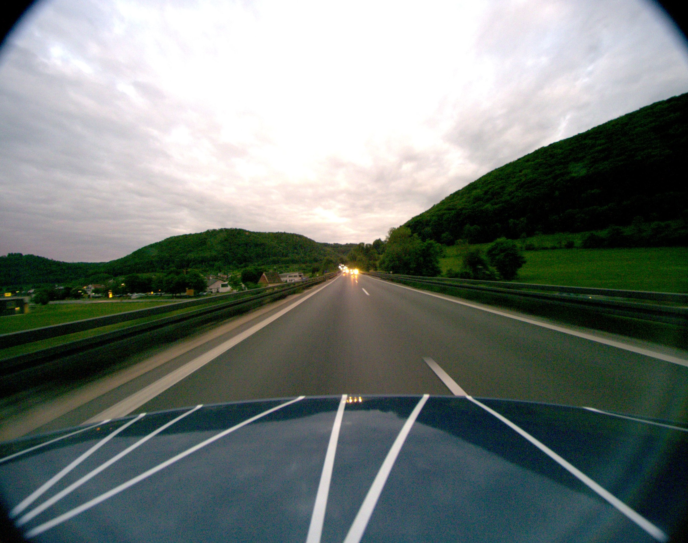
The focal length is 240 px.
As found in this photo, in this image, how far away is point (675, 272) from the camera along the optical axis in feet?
217

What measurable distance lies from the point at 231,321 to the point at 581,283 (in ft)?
287

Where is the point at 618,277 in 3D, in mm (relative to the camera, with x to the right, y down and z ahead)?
(77727, 939, 68645)

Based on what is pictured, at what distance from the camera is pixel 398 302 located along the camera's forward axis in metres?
13.3

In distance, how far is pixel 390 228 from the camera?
7340 centimetres

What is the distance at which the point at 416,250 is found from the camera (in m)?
64.7

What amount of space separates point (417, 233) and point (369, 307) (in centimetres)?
6592

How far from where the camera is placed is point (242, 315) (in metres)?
9.80

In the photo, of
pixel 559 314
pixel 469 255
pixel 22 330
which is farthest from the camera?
pixel 469 255

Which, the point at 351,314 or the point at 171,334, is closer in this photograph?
the point at 171,334

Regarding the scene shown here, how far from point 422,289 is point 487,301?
9086 millimetres

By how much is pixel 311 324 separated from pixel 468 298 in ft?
27.6

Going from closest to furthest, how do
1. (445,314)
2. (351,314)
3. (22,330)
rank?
(445,314) < (351,314) < (22,330)

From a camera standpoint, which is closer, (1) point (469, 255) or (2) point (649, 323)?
(2) point (649, 323)

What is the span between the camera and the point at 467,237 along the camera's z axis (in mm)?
73999

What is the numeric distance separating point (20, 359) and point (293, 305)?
31.1 ft

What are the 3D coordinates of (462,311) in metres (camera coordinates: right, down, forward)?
(4.77, 1.51, 9.85)

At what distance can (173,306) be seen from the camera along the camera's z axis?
7500cm

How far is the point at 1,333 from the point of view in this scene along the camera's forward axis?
38.8m

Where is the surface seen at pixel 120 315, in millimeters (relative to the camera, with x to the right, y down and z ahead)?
(-53716, 9760, 57791)

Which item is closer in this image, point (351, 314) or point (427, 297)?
point (351, 314)

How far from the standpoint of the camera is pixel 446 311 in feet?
32.4

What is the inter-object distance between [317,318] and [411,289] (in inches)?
588
